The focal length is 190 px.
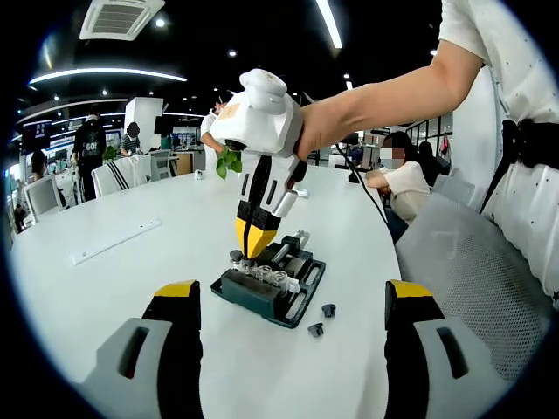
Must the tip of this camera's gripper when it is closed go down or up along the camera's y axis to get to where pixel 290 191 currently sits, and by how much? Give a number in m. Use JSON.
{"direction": "up", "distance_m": 0.073}

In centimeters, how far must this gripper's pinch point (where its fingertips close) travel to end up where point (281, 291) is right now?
10.3

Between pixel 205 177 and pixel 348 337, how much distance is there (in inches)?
43.50

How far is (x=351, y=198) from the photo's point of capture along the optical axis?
0.791 metres

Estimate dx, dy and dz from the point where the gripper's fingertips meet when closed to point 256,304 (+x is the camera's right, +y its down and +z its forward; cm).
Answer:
(-4.4, 6.2, 8.5)

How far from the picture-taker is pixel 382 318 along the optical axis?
19.9cm

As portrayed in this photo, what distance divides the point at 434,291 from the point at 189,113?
6666mm

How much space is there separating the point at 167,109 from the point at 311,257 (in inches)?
248.69

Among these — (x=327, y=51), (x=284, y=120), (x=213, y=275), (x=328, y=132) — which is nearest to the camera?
(x=284, y=120)

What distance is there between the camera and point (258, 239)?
0.667 feet

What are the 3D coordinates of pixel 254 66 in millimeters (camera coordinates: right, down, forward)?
(-728, -2918, 3042)

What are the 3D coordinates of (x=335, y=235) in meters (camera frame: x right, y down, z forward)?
(0.116, 0.074, 0.445)

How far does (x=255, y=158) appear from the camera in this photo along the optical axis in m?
0.215

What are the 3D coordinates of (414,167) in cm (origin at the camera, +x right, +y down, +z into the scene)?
(75.2, -22.9, 90.9)

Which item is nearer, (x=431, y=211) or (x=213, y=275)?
(x=213, y=275)

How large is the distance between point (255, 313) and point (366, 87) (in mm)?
308

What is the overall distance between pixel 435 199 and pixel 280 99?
1.241 feet

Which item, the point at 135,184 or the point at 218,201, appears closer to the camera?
the point at 218,201

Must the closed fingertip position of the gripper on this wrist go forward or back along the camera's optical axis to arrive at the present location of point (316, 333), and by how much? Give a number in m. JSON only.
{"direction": "forward", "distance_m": 0.060}

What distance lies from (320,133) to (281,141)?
5.0cm

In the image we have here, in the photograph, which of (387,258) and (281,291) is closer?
(281,291)

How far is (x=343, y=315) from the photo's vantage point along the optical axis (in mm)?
211

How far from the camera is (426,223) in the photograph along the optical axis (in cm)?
31.3

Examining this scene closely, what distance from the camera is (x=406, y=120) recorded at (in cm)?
17.1

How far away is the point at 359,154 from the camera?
4042 mm

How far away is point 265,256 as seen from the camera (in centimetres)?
29.7

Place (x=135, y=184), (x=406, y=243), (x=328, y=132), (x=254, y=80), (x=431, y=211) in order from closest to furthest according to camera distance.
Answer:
(x=254, y=80) < (x=328, y=132) < (x=431, y=211) < (x=406, y=243) < (x=135, y=184)
